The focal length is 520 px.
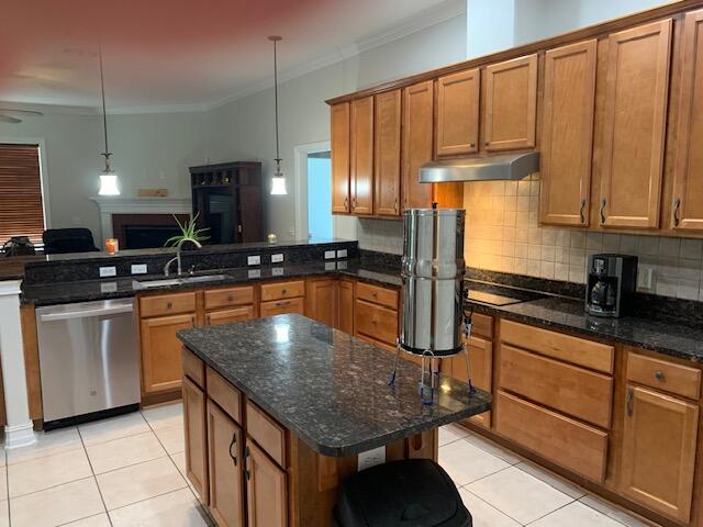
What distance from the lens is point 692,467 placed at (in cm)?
224

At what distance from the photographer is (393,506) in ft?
5.04

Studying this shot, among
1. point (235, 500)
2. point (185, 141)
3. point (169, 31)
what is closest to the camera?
point (235, 500)

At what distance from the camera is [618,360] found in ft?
8.18

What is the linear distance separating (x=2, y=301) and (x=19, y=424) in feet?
2.60

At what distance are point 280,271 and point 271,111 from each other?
3131 mm

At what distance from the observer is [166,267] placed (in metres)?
4.23

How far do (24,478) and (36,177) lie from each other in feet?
22.3

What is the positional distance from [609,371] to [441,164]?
1.77 meters

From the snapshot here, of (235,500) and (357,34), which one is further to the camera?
(357,34)

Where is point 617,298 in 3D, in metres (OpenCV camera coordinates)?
(1.43, 0.19, 2.79)

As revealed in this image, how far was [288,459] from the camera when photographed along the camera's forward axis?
165 cm

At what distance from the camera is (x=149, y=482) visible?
2869 mm

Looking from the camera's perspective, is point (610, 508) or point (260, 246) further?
point (260, 246)

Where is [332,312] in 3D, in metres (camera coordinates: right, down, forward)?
(-0.17, 0.43, 4.59)

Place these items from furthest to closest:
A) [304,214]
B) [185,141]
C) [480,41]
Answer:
[185,141], [304,214], [480,41]

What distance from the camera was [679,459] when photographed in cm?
229

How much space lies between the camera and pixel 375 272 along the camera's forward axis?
14.7 feet

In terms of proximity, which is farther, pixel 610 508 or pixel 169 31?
pixel 169 31

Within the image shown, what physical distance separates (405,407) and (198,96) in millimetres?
7392

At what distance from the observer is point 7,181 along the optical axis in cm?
812

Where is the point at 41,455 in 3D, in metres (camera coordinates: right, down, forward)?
(-1.90, 1.17, 3.18)

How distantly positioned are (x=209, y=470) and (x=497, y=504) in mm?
1460
